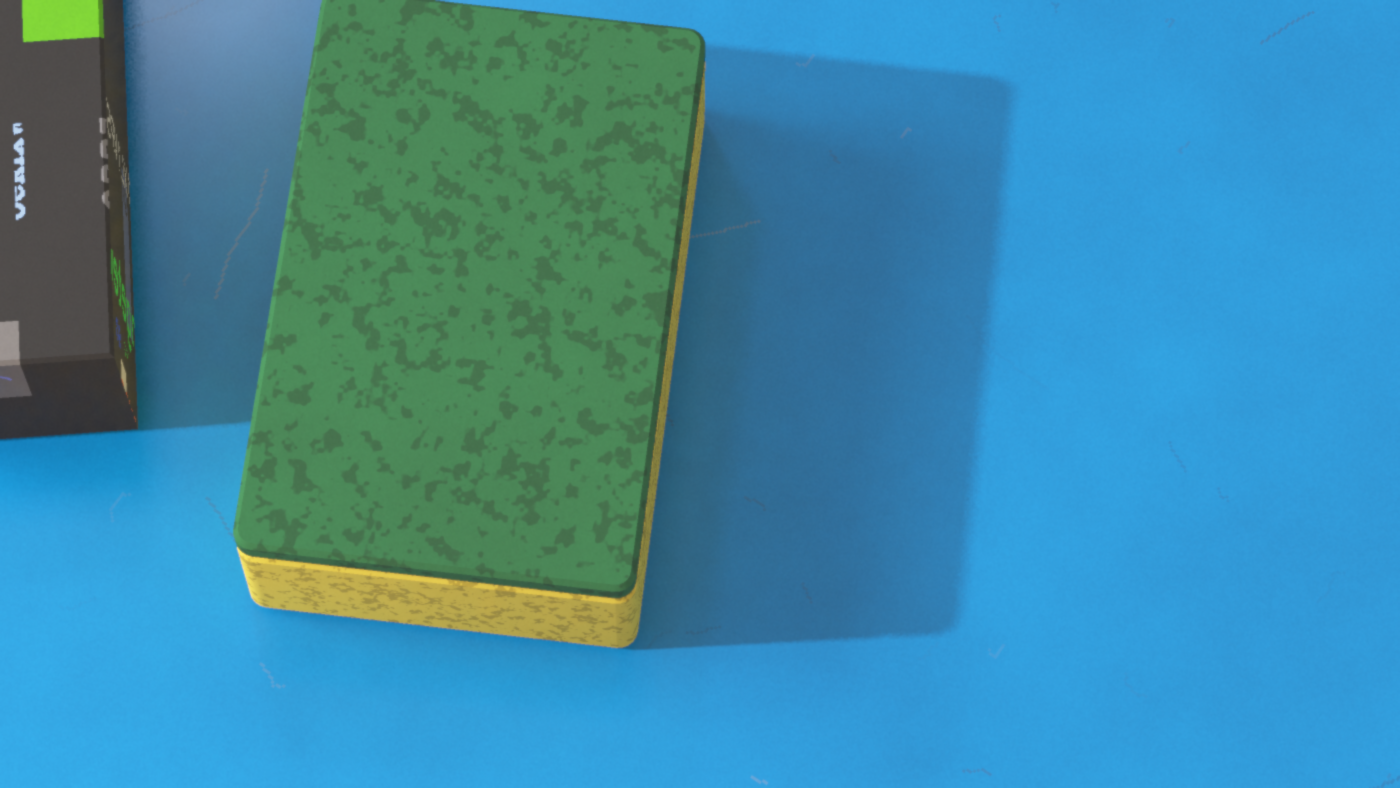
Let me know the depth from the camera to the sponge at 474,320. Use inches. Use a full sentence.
The sponge at 474,320 lies at roughly 32 inches from the camera.
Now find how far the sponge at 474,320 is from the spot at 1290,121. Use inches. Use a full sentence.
Between the spot at 1290,121 and the sponge at 474,320, the distance is 7 inches.
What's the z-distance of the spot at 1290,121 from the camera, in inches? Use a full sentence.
Looking through the camera, the spot at 1290,121 is about 34 inches away.
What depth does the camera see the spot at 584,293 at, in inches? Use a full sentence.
From where the picture was taken, the spot at 584,293 is about 32 inches away.
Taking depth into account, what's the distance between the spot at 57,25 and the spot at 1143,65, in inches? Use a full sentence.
The direct distance between the spot at 57,25 and the spot at 1143,65 works out to 8 inches.
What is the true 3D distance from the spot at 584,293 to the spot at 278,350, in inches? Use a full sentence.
The direct distance between the spot at 584,293 and the spot at 278,350 works out to 2 inches.
